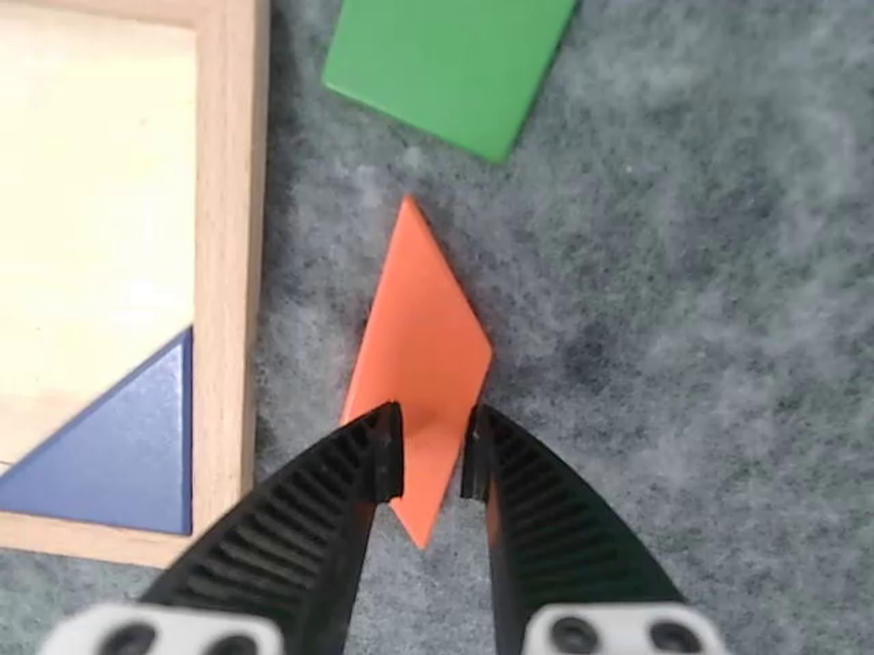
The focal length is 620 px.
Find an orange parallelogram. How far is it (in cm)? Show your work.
Location: (417, 343)
Edges: (358, 356), (480, 391)
Size in the image = √((480 - 358)² + (391 - 356)²) = 127 px
Actual size ≈ 2.6 cm
Distance from the camera = focal length × actual size / size in the image = 620 × 2.6 / 127 = 12.7 cm
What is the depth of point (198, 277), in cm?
12.0
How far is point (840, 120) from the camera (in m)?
0.116
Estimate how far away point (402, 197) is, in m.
0.124
